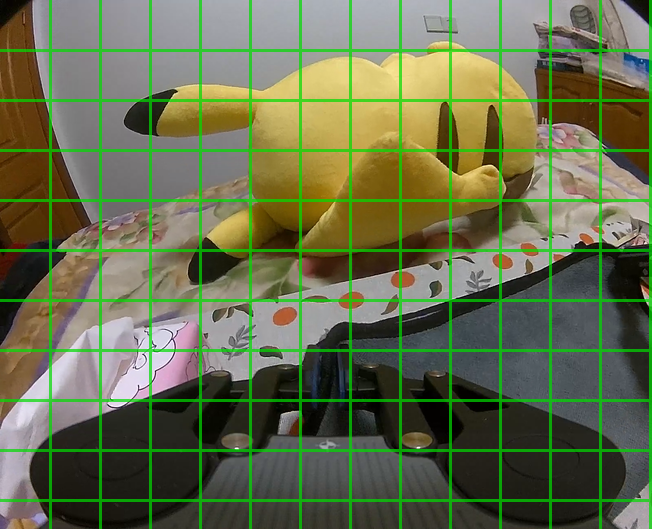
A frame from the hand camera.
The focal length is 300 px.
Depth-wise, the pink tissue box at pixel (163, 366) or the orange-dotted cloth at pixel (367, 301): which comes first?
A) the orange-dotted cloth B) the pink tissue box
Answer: B) the pink tissue box
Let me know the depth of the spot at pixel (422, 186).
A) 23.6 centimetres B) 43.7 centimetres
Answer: A) 23.6 centimetres
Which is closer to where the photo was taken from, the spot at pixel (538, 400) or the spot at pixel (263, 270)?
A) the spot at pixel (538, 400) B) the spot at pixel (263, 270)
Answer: A) the spot at pixel (538, 400)
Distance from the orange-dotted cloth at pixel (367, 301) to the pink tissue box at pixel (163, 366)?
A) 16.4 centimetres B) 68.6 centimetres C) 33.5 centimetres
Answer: A) 16.4 centimetres
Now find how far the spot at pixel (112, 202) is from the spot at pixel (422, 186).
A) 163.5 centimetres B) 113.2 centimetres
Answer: A) 163.5 centimetres
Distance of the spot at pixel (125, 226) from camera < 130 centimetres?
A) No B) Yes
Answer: B) Yes
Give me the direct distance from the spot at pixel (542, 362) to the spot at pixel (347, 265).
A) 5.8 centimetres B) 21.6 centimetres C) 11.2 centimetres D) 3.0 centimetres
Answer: B) 21.6 centimetres
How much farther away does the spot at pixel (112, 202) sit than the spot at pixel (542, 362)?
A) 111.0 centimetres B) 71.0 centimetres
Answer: A) 111.0 centimetres
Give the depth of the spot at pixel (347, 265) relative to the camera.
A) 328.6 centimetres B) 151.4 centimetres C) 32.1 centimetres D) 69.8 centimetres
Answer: C) 32.1 centimetres
